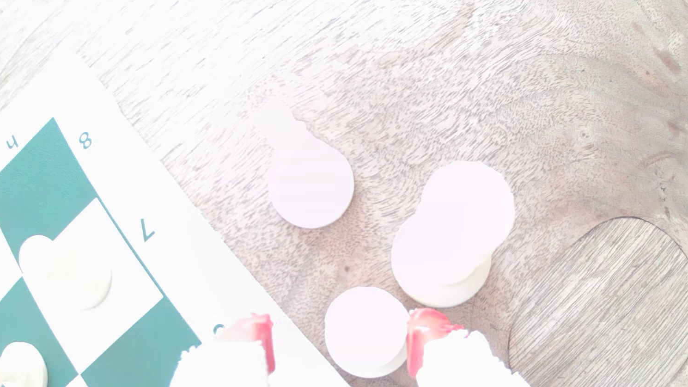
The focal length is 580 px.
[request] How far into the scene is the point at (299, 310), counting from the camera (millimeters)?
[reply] The depth is 142 mm.
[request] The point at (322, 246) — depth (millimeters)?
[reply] It's roughly 146 mm from the lens.
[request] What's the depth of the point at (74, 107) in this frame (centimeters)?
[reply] About 17 cm from the camera.
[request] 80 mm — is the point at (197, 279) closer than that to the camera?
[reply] Nope.
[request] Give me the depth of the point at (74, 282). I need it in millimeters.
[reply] Depth: 134 mm.
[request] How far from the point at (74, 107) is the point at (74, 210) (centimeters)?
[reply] Around 4 cm, point to point.
